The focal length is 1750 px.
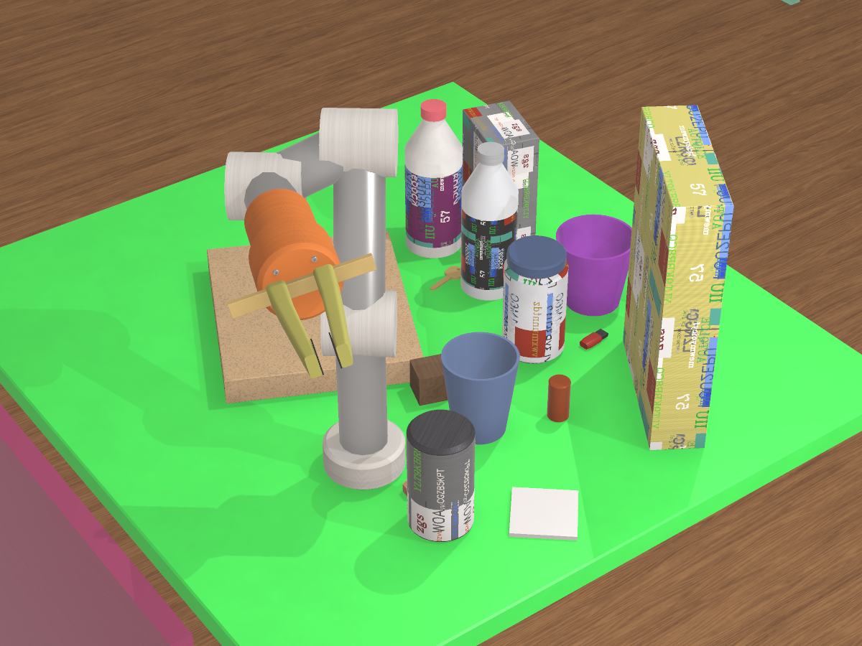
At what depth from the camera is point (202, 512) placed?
176.3 cm

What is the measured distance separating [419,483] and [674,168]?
394 millimetres

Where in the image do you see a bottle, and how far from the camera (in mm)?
(487, 224), 1981 mm

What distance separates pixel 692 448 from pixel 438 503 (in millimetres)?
306

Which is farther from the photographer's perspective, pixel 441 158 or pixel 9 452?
pixel 441 158

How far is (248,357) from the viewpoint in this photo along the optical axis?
191.0 centimetres

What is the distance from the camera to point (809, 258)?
3.720m

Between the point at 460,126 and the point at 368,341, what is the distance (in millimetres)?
742

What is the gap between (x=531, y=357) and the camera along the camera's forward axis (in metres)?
1.939

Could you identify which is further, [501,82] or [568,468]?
[501,82]

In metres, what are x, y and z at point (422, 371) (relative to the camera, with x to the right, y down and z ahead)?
(-0.010, 0.052, 1.883)

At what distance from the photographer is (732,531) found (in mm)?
3061

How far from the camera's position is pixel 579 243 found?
2.040 m

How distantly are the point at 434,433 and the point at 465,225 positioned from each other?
0.396m

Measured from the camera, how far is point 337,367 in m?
1.731

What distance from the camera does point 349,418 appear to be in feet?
5.749

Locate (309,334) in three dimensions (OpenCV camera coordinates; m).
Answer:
(-0.134, 0.012, 1.943)

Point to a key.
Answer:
[449,275]

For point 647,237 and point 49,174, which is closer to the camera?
point 647,237
